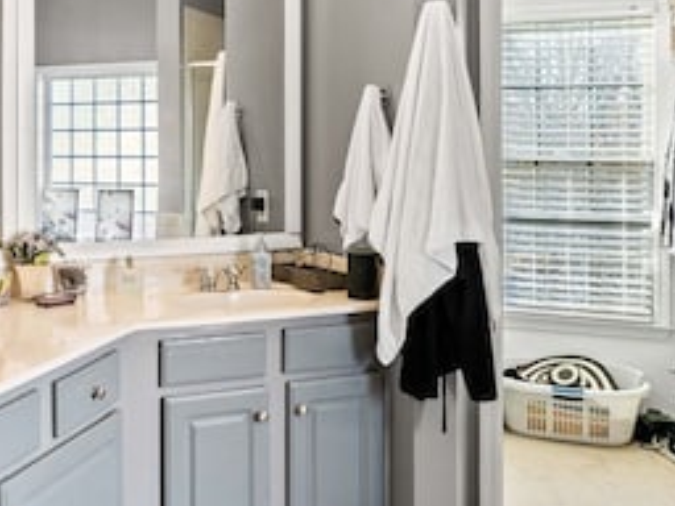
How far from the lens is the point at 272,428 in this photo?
8.68 ft

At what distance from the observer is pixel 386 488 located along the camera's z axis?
114 inches

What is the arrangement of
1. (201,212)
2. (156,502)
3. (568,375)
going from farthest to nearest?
(568,375) → (201,212) → (156,502)

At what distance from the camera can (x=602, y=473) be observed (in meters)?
4.09

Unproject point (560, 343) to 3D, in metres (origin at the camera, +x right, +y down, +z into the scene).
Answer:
(1.12, 0.45, 4.86)

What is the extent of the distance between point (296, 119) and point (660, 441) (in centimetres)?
252

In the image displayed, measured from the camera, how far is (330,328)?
8.89 ft

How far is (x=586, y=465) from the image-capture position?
13.7 ft

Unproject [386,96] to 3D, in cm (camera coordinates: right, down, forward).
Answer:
(15, -51, 279)

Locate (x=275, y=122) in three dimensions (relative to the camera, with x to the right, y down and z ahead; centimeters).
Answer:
(-23, -47, 307)

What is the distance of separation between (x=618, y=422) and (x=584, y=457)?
0.26 metres

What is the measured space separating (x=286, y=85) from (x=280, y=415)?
116 cm

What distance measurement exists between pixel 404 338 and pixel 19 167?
135 centimetres

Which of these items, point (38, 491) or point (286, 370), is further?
point (286, 370)

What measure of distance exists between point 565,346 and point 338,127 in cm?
234

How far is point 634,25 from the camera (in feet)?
15.1

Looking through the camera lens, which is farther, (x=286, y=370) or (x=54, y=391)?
(x=286, y=370)

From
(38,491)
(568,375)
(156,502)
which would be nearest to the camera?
(38,491)

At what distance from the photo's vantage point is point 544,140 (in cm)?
480

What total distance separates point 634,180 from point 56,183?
3.13 meters

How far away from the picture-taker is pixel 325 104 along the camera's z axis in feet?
10.0

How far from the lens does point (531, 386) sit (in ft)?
14.7

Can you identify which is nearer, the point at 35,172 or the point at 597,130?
the point at 35,172
